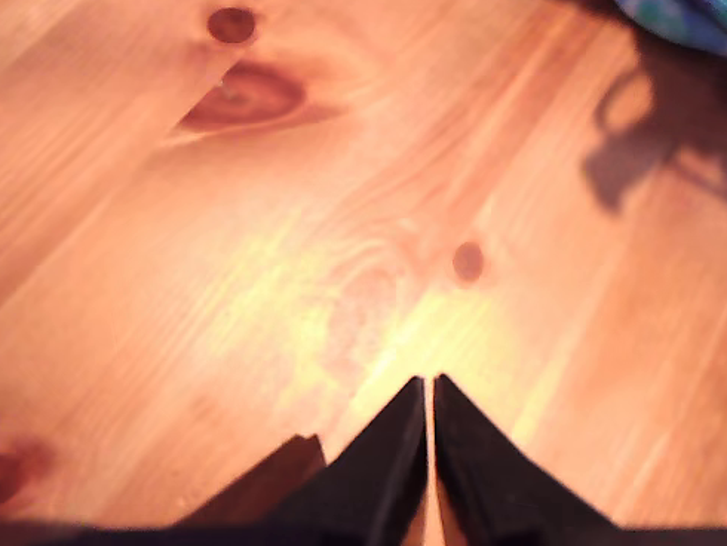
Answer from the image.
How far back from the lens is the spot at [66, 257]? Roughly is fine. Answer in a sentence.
The distance between the lens and the spot at [66, 257] is 0.20 m.
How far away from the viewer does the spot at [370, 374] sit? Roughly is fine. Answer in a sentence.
Relative to the camera, the spot at [370, 374] sits at a depth of 0.21 m.
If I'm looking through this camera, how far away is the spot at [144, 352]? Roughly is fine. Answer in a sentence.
The image puts the spot at [144, 352] at a depth of 0.20 m.
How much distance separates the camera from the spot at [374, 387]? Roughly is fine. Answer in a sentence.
As far as I can tell, the spot at [374, 387] is 0.21 m from the camera.
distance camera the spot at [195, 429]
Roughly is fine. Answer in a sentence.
The estimated depth of the spot at [195, 429] from the camera is 0.19 m.
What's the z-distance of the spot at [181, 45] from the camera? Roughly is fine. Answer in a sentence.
The range from the camera to the spot at [181, 45] is 0.22 m.
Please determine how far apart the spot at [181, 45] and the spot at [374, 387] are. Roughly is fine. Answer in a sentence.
The estimated distance from the spot at [374, 387] to the spot at [181, 45] is 0.13 m.
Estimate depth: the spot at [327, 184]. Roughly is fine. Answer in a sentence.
In camera coordinates, the spot at [327, 184] has a depth of 0.22 m.
